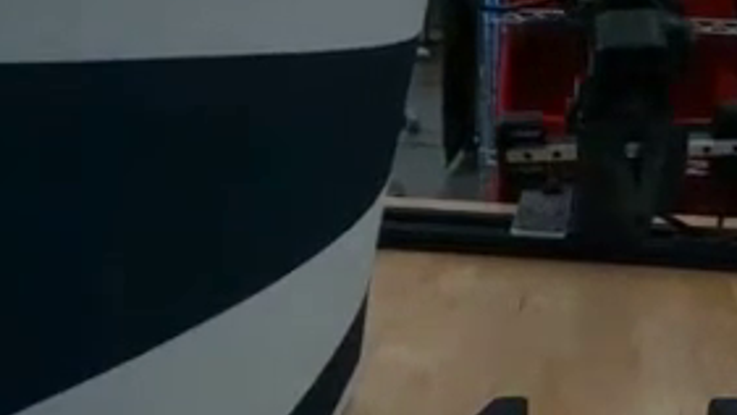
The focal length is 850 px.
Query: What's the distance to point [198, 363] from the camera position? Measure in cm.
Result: 25.5 centimetres
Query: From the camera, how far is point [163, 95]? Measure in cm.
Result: 20.9 centimetres
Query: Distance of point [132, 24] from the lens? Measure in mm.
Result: 193 millimetres
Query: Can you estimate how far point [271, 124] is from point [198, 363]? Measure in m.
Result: 0.072 metres
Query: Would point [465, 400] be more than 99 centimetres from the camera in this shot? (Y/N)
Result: N
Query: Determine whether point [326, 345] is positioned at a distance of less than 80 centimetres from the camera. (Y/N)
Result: Y
